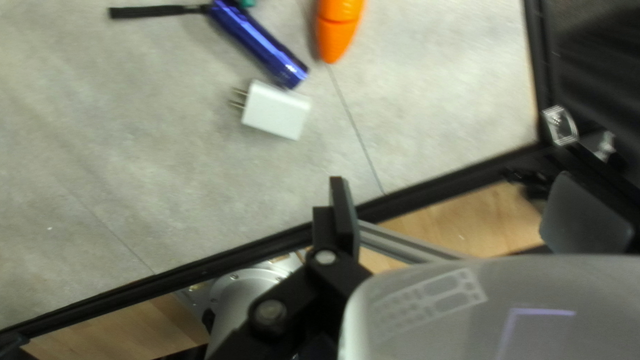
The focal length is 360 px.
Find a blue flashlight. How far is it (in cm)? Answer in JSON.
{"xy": [253, 36], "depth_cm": 28.1}
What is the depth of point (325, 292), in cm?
10.0
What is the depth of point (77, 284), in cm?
45.7
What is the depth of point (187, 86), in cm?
32.2
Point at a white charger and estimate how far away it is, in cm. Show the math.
Location: (275, 110)
Edge pixels: (245, 100), (305, 119)
Size in the image = sqrt((305 - 245)^2 + (119 - 100)^2) = 63 px
Real size: about 5.4 cm
Distance from the camera = focal length * real size / size in the image = 360 * 5.4 / 63 = 30.9 cm
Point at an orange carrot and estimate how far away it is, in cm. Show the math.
Location: (339, 30)
Edge pixels: (315, 31), (356, 31)
Size in the image = 356 - 315 = 41 px
Real size: about 3.2 cm
Distance from the camera = focal length * real size / size in the image = 360 * 3.2 / 41 = 28.1 cm
